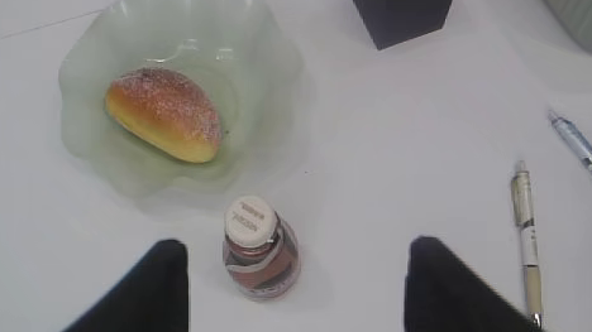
Judged by actual dimensions rather than image size, the smaller of the white cap at (249, 216) and the oval golden-brown bread is the white cap.
To place the oval golden-brown bread at the white cap at (249, 216), the robot would have to move it horizontally to the right in the image.
In image terms, the vertical direction the white cap at (249, 216) must move to reach the oval golden-brown bread is up.
